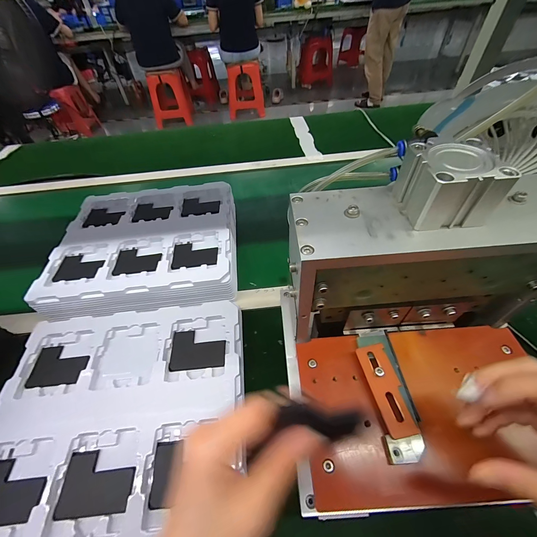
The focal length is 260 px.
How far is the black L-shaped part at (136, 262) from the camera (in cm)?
44.8
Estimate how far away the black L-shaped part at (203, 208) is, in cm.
53.1
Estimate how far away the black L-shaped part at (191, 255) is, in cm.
44.8
